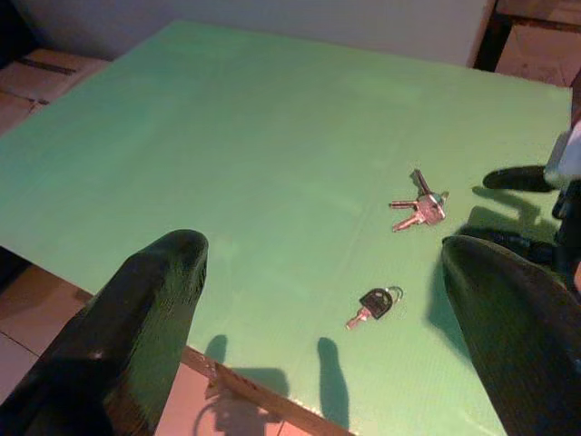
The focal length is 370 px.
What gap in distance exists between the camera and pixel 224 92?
482 mm

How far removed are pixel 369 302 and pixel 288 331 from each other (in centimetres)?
6.6

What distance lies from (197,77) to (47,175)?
0.751 ft

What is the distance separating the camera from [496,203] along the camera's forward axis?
344 mm

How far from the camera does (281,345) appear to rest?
0.27 metres

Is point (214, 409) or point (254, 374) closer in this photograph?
point (254, 374)

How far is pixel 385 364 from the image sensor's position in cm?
26.0

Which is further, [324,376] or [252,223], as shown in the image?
[252,223]

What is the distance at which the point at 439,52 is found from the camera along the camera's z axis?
19.62 inches

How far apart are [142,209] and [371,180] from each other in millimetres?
229

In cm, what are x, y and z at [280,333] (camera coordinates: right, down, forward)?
(-0.8, 8.6, 27.8)

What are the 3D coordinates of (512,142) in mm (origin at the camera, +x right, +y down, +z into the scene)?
(241, -85, 395)

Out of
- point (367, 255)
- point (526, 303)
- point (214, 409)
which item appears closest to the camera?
point (526, 303)

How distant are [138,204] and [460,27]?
0.45 metres

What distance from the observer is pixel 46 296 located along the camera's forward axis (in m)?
0.87

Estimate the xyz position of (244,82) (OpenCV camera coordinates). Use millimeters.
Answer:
(-63, -186, 495)

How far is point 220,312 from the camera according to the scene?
0.29m

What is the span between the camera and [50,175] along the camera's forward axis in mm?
397

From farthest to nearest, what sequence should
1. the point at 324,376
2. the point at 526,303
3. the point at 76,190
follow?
the point at 76,190 > the point at 324,376 > the point at 526,303

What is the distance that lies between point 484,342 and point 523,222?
0.990ft

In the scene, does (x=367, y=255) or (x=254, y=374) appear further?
(x=367, y=255)

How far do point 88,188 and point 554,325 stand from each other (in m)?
0.41

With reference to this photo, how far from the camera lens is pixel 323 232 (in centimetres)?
33.2
